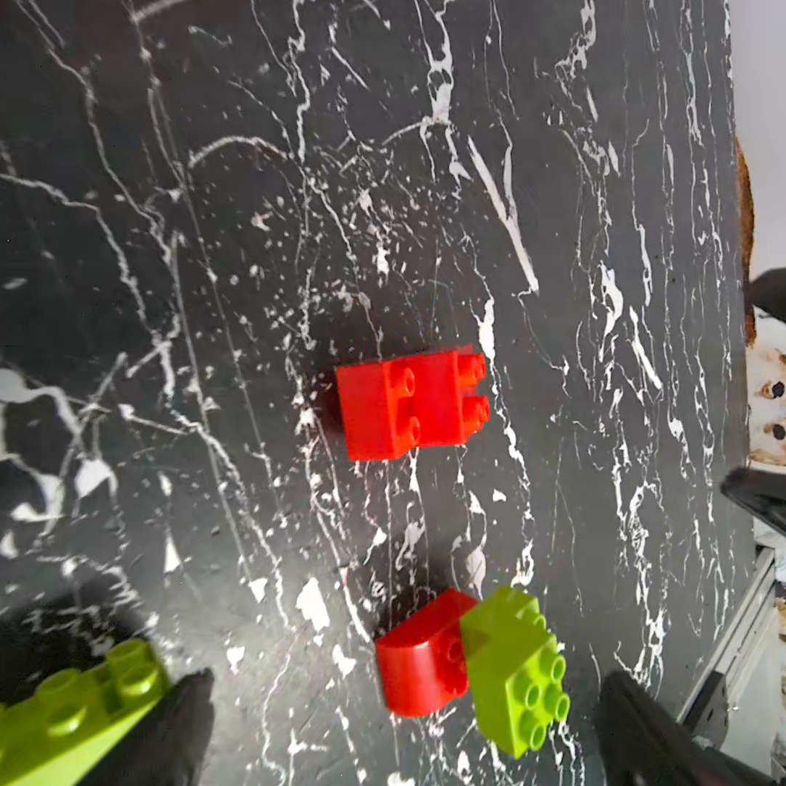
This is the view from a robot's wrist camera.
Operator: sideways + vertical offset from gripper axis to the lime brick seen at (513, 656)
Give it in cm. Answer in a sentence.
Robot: Aligning the claw with the lime brick seen at (513, 656) in the tool frame takes 3.9 cm to the right and 6.5 cm down.
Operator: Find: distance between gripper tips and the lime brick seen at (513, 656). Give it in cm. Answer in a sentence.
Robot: The distance from the fingertips to the lime brick seen at (513, 656) is 9.8 cm.
